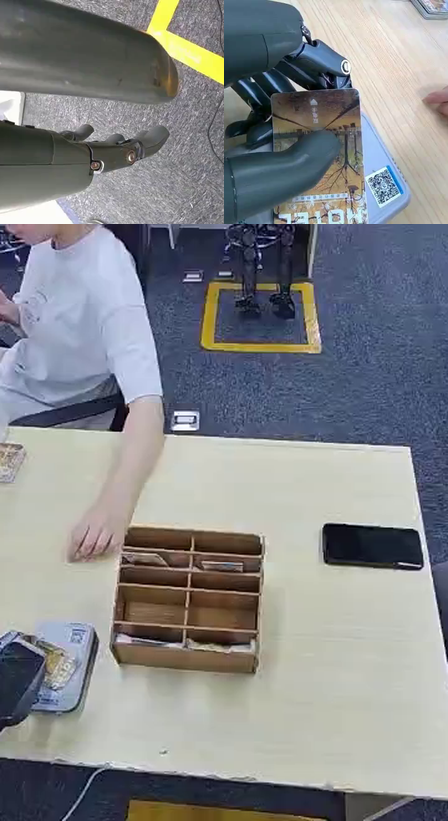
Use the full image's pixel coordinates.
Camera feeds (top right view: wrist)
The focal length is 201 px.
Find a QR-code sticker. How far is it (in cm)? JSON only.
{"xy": [386, 187], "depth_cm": 14.0}
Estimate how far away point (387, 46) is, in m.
0.284
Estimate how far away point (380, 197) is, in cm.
13.5
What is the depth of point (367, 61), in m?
0.253
